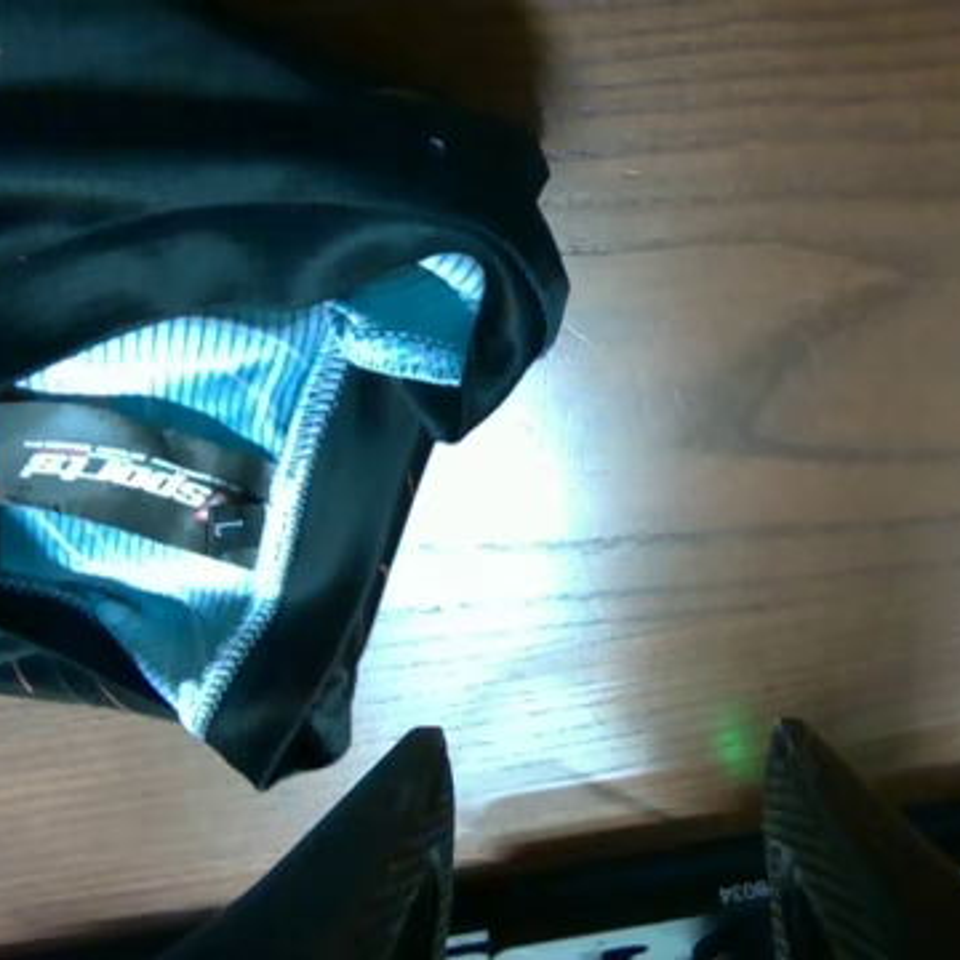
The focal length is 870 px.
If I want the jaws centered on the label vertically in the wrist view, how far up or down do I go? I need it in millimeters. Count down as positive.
-10
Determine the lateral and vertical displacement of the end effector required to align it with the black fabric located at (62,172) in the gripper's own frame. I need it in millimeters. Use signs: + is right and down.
(-74, -60)
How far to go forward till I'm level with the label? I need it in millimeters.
69
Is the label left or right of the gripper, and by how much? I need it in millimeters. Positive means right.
-96
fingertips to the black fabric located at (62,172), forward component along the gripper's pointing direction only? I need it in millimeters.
52
